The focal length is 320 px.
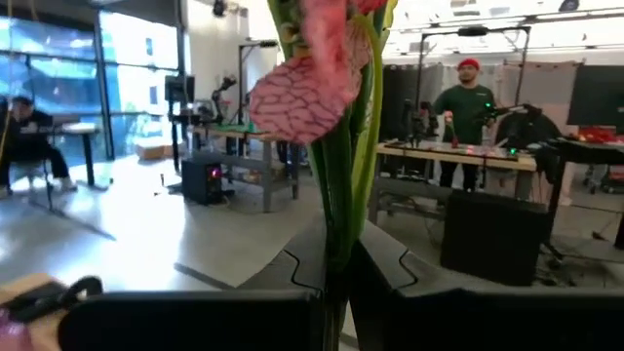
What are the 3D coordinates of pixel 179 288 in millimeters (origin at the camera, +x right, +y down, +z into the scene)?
(-845, 754, 2036)

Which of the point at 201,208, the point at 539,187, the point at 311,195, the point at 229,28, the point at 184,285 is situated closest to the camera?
the point at 184,285

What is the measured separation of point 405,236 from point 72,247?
9.233ft

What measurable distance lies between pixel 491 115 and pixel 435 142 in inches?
20.38

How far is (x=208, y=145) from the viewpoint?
3816mm

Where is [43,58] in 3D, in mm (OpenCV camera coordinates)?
(-3175, -1335, 3718)

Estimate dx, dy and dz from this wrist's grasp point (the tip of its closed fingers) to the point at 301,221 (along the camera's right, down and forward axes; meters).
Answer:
(-0.099, 0.480, 3.043)

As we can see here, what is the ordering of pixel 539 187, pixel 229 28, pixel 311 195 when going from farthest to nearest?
pixel 229 28
pixel 311 195
pixel 539 187

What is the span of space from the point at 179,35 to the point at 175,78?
163.1 cm

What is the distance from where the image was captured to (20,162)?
129.60 inches

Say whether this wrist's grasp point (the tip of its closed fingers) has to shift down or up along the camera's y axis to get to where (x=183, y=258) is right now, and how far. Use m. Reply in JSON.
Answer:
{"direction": "down", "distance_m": 0.644}

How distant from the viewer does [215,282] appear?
6.903 feet

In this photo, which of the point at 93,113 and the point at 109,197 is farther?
the point at 93,113

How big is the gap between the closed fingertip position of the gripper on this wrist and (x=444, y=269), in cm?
260.5

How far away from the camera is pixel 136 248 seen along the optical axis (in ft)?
8.239

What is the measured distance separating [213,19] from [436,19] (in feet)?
11.247

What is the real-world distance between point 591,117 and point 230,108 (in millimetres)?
3525

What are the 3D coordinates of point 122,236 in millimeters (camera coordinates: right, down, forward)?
(-1609, 555, 2685)

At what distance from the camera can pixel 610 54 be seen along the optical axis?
3.078 m

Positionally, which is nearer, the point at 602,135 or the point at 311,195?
the point at 602,135

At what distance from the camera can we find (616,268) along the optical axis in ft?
7.845

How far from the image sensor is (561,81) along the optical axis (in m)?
3.157

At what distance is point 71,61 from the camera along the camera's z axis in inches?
156.00

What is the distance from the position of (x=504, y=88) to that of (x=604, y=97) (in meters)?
0.860

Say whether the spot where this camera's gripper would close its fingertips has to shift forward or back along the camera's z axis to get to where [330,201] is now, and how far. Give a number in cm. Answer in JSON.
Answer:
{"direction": "back", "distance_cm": 2.9}

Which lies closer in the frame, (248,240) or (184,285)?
(184,285)

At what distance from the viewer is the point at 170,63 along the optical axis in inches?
196.78
